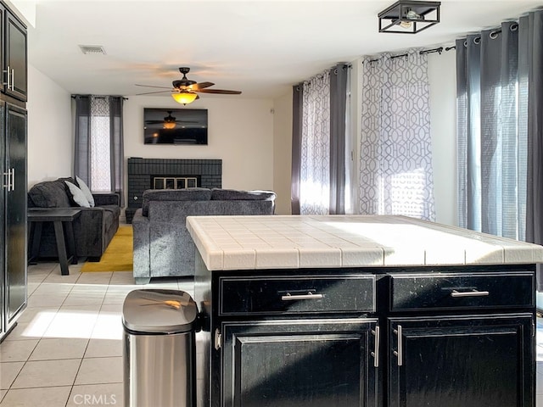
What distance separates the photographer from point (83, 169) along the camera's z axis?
361 inches

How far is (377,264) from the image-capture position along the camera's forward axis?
1473 millimetres

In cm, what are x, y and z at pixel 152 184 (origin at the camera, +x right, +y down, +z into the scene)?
(-218, -35, 963)

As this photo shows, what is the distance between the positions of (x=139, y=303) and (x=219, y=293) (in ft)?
1.49

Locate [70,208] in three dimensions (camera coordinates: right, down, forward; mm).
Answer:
(-2268, 53, 5945)

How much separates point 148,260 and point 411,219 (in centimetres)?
286

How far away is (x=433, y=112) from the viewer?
18.2 ft

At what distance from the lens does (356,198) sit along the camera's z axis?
620 centimetres

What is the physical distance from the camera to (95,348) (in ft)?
10.0

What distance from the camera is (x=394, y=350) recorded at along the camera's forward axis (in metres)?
1.51

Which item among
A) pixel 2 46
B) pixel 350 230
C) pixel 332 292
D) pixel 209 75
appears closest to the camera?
pixel 332 292

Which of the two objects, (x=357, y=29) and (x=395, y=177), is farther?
(x=395, y=177)

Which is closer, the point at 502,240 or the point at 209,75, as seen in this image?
the point at 502,240

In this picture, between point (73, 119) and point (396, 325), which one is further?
point (73, 119)

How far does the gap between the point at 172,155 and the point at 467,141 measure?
6.12 meters

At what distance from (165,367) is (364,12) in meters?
3.56

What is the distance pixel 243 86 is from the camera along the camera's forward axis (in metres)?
8.25

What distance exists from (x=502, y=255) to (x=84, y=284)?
3.92 meters

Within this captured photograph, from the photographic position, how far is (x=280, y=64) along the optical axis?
6.49 metres

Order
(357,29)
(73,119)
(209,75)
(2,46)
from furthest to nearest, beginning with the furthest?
1. (73,119)
2. (209,75)
3. (357,29)
4. (2,46)

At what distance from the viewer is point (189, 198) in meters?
4.71

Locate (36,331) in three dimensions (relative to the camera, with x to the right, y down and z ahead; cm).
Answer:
(-149, 82, 335)

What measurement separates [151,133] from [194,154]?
87 cm
